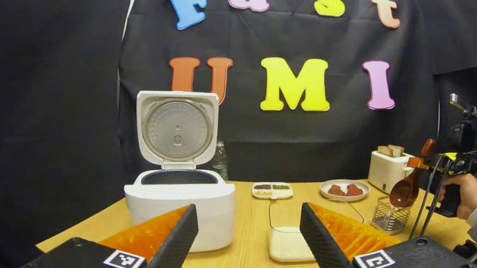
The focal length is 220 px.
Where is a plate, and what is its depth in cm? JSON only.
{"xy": [344, 189], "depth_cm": 70.7}
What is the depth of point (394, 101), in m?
0.95
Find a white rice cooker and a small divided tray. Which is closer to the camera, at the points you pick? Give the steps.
White rice cooker: pixel (178, 200), depth ≈ 34.0 cm
Small divided tray: pixel (272, 191), depth ≈ 73.8 cm
Depths: 34.0 < 73.8
Closer: white rice cooker
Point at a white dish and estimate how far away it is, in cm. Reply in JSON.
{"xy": [290, 244], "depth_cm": 36.1}
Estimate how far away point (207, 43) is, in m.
1.01
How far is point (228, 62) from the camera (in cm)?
100.8
